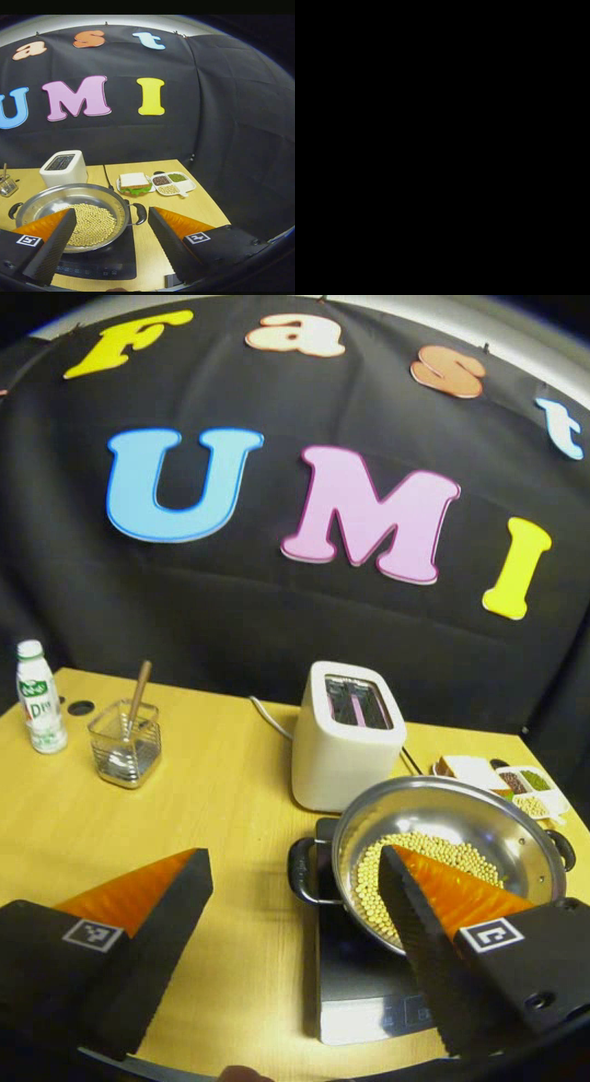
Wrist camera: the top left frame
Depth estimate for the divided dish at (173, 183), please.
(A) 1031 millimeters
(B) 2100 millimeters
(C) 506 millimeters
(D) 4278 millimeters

C

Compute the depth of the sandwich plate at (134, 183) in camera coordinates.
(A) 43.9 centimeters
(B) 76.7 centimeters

A

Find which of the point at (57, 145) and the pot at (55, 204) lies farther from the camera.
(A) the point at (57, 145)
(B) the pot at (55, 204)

A

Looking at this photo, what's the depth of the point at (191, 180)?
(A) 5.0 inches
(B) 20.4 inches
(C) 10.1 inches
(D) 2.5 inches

B

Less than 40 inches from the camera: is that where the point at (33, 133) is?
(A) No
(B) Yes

B

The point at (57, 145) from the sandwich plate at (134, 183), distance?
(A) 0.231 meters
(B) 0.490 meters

B

